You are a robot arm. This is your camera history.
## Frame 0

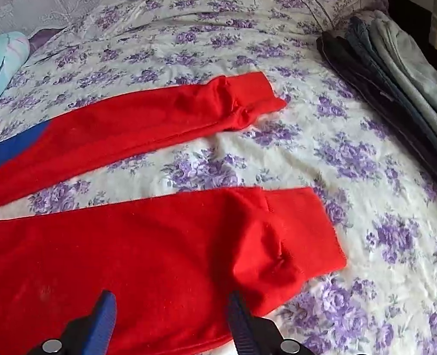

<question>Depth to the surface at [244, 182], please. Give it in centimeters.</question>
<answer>23.9</answer>
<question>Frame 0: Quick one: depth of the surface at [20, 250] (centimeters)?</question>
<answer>19.4</answer>
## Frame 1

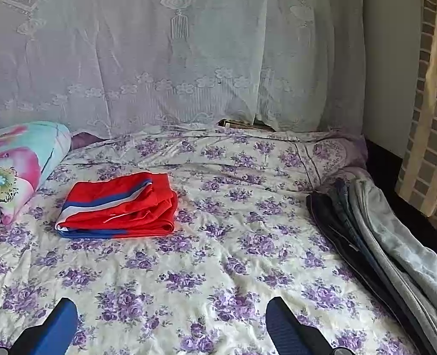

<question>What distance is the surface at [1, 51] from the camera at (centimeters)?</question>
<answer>54.6</answer>
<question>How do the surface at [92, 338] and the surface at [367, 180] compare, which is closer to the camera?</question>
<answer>surface at [92, 338]</answer>
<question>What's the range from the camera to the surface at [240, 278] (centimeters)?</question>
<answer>39.1</answer>
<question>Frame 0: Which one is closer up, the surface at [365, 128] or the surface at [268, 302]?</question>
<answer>surface at [268, 302]</answer>
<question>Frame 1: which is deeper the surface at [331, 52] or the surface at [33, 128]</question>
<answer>surface at [331, 52]</answer>
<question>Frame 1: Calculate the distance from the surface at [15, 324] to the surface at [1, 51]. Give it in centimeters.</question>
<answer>79.5</answer>
